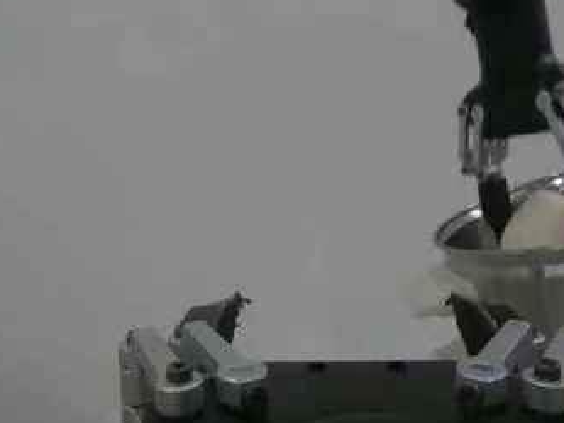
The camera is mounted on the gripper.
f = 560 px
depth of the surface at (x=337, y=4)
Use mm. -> 681 millimeters
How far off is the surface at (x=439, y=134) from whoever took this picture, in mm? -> 708 millimeters
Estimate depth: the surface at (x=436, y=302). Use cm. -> 36.6 centimeters
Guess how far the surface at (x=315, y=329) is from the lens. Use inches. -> 28.5 inches
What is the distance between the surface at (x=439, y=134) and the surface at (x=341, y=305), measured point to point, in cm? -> 25.4 centimeters
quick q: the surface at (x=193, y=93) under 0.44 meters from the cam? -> no
